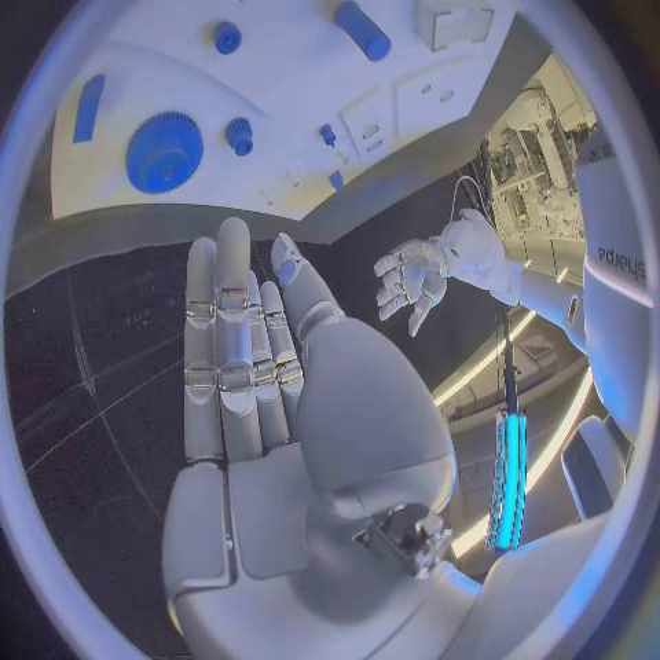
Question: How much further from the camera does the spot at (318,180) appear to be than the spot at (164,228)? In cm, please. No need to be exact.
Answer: 11 cm

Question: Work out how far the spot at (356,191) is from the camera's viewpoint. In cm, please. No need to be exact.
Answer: 38 cm

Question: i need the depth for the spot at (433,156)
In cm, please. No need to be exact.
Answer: 33 cm

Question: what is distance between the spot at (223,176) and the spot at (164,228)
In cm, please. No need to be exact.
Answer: 9 cm

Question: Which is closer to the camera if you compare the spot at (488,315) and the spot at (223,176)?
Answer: the spot at (223,176)

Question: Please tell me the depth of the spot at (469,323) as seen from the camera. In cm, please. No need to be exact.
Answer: 115 cm

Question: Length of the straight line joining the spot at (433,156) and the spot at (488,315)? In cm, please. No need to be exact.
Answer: 135 cm

